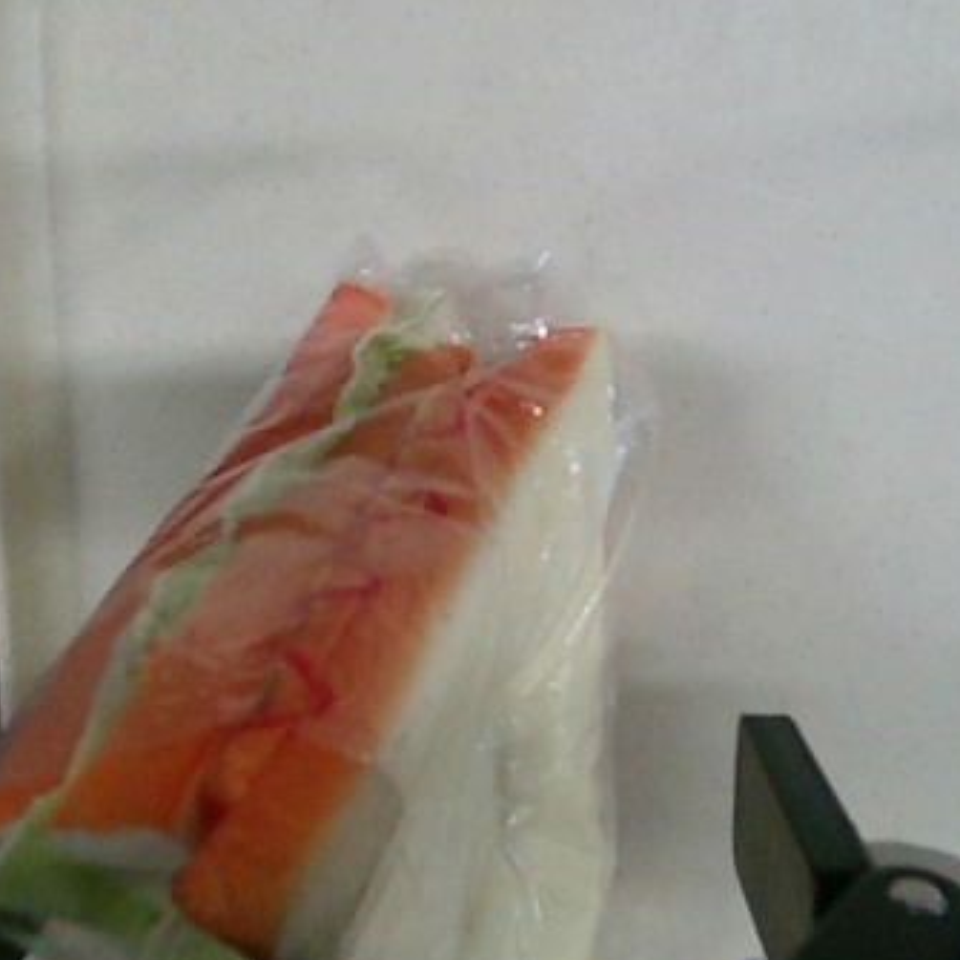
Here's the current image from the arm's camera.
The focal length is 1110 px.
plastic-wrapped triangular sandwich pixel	<336, 677>
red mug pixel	not in the image
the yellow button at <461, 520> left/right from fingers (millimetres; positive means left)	can't see any yellow button
